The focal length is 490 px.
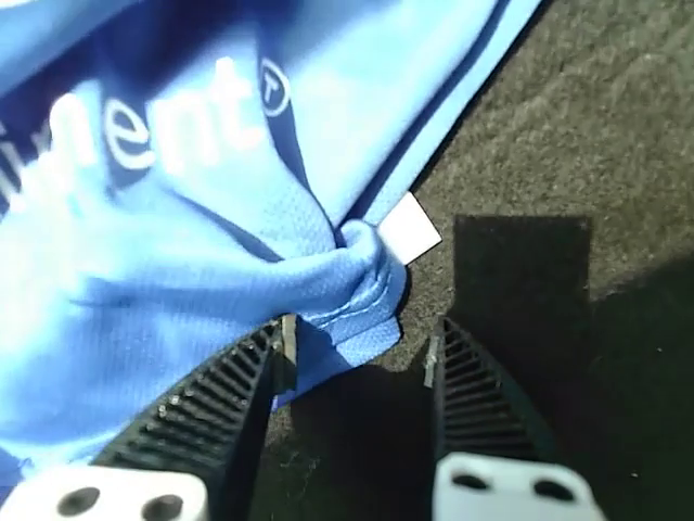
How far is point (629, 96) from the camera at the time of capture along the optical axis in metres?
0.122

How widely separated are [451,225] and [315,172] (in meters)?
0.040

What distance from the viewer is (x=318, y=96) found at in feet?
0.436

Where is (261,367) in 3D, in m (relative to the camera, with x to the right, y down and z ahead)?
(-0.017, 0.026, 0.111)

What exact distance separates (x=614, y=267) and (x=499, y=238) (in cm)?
3.2

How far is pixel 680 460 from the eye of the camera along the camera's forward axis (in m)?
0.148

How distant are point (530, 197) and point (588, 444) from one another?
78mm

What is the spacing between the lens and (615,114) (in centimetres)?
12.3

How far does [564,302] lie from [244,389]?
0.294 ft

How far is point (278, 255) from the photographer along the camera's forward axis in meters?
0.130

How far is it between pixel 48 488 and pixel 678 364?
0.155m

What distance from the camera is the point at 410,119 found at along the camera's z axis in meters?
0.127

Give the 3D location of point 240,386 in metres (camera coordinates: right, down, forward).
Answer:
(-0.020, 0.028, 0.104)

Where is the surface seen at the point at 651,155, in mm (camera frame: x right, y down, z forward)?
(80, -25, 125)

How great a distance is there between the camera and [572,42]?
11.9cm

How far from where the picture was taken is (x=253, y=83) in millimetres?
128

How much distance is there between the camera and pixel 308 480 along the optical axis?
0.156 metres

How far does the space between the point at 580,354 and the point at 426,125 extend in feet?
0.255
